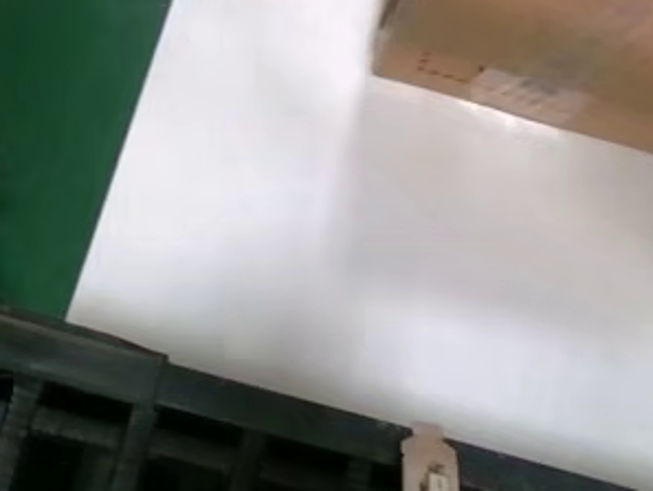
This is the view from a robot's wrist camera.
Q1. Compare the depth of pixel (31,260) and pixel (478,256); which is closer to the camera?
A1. pixel (478,256)

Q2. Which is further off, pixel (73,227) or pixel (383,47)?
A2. pixel (73,227)

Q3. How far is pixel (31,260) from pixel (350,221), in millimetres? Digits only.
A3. 737

